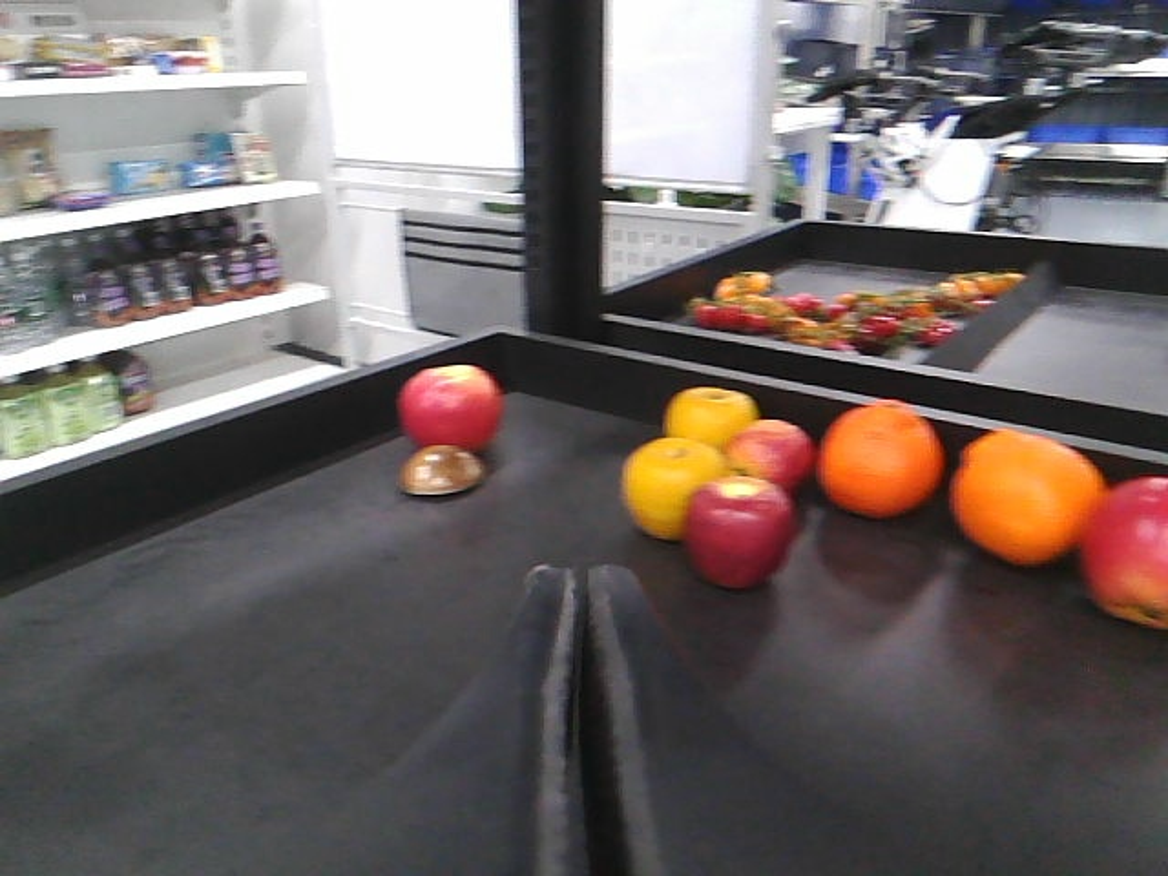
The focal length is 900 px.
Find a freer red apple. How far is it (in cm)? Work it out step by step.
Position in the image: (772, 451)
Opposite edges: (733, 436), (813, 466)
Apparent size = sqrt((813 - 733)**2 + (466 - 436)**2) = 85 px
Physical size ~ 7.0 cm
Depth = focal length * physical size / apparent size = 900 * 7.0 / 85 = 74.1 cm
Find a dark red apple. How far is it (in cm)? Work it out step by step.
Position in the image: (740, 519)
Opposite edges: (740, 477), (740, 588)
Apparent size = 588 - 477 = 111 px
Physical size ~ 7.8 cm
Depth = focal length * physical size / apparent size = 900 * 7.8 / 111 = 63.2 cm
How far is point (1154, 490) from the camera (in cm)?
57.2
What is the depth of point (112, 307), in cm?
233.7
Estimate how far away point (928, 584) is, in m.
0.64
